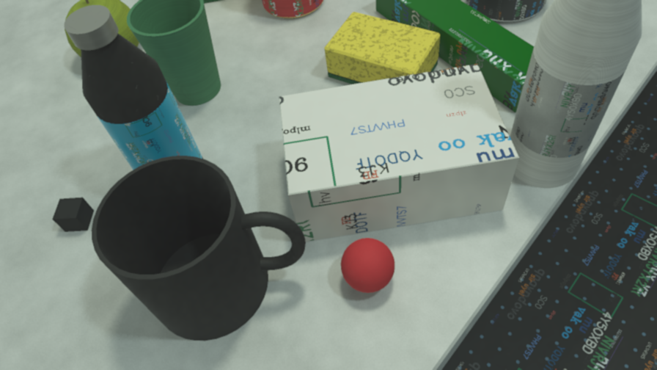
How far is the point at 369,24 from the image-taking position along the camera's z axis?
0.513m

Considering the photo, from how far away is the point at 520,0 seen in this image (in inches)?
20.69

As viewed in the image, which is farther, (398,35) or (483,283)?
(398,35)

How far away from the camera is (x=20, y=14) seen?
65.9 centimetres

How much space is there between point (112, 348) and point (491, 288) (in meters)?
0.284

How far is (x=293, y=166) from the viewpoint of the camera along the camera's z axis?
1.245 feet

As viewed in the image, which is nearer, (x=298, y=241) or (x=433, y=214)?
(x=298, y=241)

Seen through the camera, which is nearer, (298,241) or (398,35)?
(298,241)

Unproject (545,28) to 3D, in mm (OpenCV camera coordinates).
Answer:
(139, -100, 332)

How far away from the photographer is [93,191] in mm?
475

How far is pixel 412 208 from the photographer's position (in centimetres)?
39.9

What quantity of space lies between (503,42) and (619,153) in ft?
3.478

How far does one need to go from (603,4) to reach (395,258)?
220 mm

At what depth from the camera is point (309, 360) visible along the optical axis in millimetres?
364

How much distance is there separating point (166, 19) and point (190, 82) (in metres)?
0.067

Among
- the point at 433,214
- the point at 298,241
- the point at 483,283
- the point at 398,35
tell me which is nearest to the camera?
the point at 298,241

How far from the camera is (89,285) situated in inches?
16.45

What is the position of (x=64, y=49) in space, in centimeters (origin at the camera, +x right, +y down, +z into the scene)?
(-30.8, -15.8, 60.6)

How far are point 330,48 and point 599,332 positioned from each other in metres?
0.936

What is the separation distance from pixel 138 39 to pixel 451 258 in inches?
12.93

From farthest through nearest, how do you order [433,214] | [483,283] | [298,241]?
[433,214] > [483,283] > [298,241]

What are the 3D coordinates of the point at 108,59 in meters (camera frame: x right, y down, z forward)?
(-0.148, -0.084, 0.347)

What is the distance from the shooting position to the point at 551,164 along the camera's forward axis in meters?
0.401
